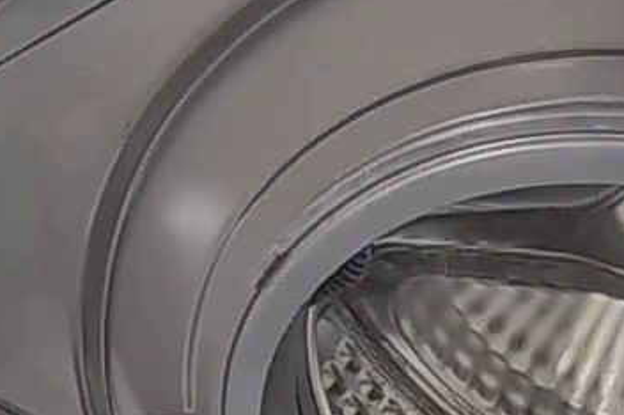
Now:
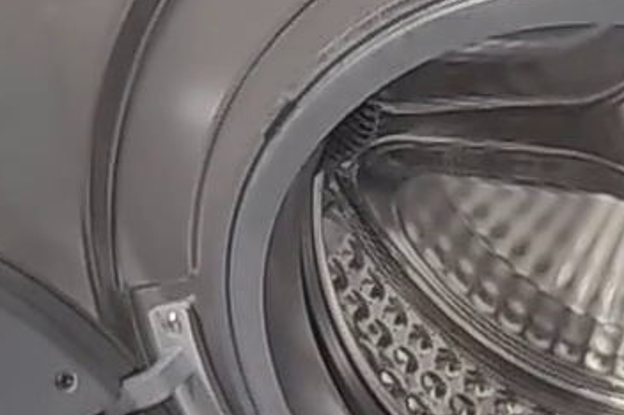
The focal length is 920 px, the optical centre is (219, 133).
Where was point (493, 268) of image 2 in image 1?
[490, 363]
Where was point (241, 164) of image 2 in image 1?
[235, 310]
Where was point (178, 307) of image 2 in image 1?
out of view
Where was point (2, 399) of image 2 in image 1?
out of view
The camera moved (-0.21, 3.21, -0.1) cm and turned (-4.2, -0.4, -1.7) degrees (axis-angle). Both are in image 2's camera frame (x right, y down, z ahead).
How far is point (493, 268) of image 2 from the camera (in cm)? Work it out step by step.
In image 1: (490, 363)
Lens distortion: too large to triangulate
Estimated depth ~ 63.9 cm
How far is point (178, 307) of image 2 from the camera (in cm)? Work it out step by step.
In image 1: out of view, so can't triangulate
Estimated depth ~ 41.9 cm
